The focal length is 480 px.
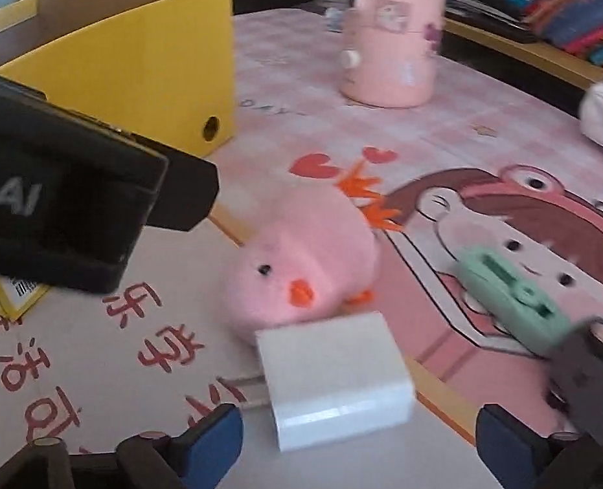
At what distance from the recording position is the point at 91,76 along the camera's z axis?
21.6cm

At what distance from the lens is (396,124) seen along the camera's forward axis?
1.222 feet

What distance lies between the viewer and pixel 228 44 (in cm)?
30.4

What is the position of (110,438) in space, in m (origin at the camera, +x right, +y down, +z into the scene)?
(-0.077, 0.073, 0.168)

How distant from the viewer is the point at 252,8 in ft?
2.289

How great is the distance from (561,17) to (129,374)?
556 mm

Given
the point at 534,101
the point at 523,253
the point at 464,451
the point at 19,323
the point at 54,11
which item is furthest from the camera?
the point at 534,101

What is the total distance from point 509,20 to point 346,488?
54.0 cm

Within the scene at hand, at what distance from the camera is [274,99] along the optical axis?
1.332 ft

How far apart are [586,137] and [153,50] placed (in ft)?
1.194

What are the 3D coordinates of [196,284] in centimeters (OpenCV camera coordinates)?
(-5.2, 1.9, 23.4)

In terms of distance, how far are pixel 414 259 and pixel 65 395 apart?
0.182 meters

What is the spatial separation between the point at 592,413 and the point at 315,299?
0.388 ft

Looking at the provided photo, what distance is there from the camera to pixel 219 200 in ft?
0.950

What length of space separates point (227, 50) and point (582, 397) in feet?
0.948

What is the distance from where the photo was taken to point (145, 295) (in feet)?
0.747

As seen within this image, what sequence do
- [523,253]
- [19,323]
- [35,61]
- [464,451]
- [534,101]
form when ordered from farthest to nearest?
[534,101]
[523,253]
[19,323]
[35,61]
[464,451]

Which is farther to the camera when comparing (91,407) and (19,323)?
(19,323)

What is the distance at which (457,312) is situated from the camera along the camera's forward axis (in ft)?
0.715

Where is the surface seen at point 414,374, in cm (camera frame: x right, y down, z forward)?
(4.6, 5.4, 19.2)

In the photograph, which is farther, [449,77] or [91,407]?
[449,77]

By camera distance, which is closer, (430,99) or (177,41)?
(177,41)

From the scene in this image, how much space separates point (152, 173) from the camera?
75mm
